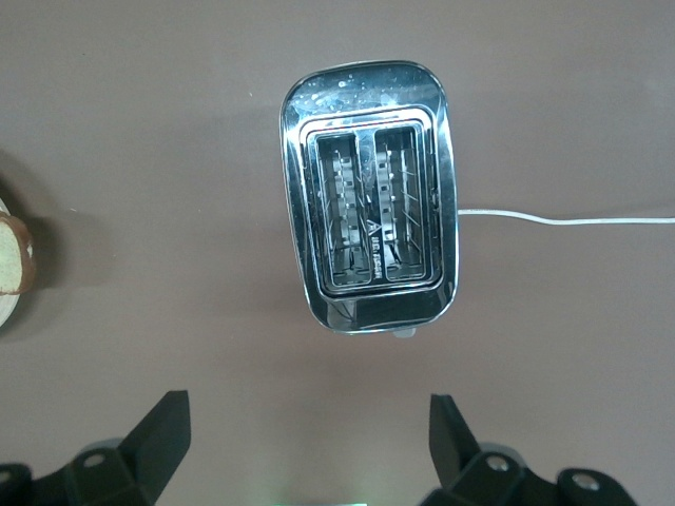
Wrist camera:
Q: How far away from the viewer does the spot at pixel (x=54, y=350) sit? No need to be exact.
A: 612 mm
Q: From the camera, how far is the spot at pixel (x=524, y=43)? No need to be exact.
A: 509 mm
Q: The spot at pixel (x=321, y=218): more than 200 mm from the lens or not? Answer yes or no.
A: yes
